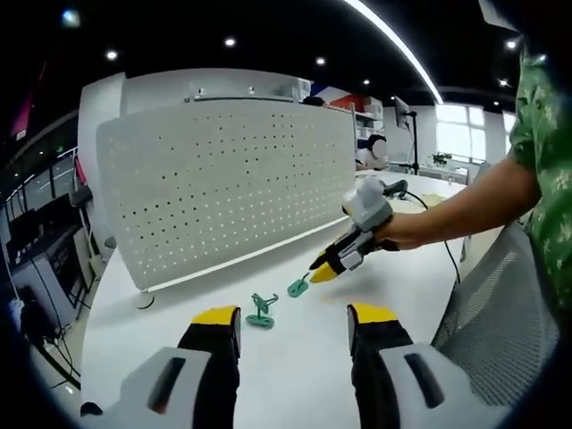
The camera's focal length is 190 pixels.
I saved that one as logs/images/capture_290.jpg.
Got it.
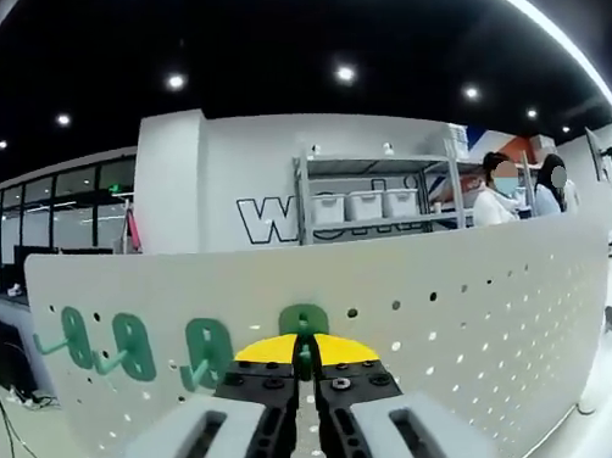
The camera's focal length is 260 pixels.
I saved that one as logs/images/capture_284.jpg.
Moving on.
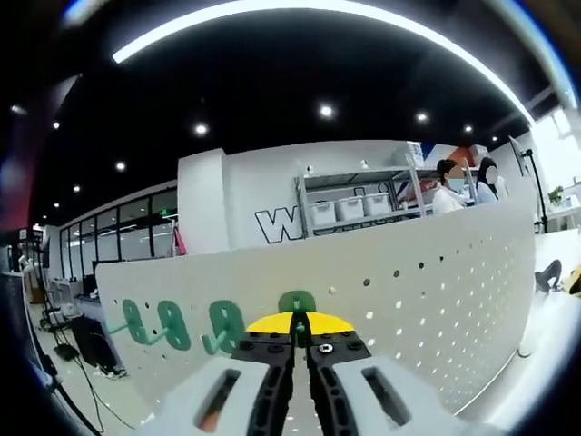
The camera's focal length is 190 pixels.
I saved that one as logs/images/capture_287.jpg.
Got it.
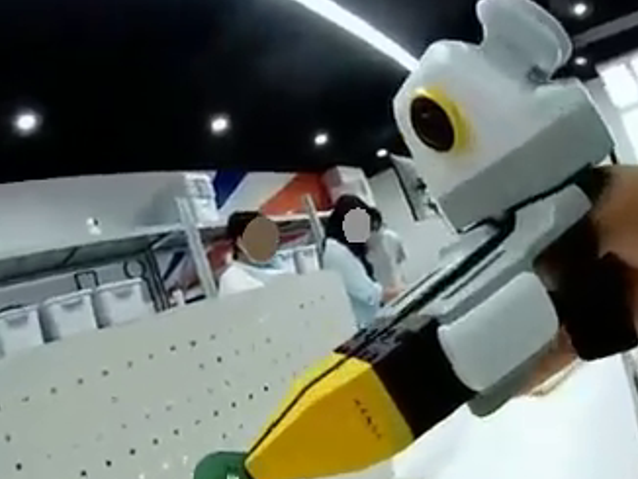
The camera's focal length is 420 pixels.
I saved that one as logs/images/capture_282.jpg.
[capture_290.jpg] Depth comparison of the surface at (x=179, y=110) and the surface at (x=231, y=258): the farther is the surface at (x=231, y=258).
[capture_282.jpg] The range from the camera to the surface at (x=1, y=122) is 2150 mm.
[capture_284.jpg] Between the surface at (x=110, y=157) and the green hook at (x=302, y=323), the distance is 3853 mm.
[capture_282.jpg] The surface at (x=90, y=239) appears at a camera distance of 2177 mm.
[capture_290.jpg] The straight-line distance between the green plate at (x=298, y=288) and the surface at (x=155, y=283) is 316 mm.
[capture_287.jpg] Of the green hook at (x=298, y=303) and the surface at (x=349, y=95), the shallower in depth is the green hook at (x=298, y=303).
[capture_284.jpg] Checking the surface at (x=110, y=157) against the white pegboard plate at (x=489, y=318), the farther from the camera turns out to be the surface at (x=110, y=157).
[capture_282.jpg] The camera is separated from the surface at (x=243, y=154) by 4364 mm.
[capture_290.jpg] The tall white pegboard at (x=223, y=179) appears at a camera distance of 372 mm.
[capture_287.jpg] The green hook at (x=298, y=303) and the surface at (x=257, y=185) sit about 2608 mm from each other.
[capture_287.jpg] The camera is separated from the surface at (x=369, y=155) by 2796 mm.
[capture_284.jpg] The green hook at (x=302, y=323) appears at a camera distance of 127 mm.
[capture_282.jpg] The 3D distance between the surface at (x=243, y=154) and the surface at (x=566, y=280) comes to 4439 mm.
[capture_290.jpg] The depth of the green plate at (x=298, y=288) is 333 mm.
